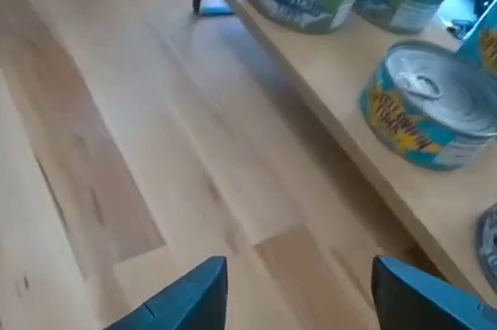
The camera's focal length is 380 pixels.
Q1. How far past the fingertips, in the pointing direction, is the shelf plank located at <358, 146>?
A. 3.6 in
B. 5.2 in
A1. B. 5.2 in

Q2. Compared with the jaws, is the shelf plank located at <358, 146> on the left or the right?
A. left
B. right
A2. B. right

